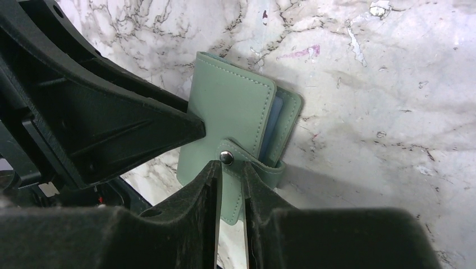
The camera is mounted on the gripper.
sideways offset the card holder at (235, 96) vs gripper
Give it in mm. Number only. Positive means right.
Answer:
3
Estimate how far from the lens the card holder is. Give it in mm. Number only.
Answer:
148
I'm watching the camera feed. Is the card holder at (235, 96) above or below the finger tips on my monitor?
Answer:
above
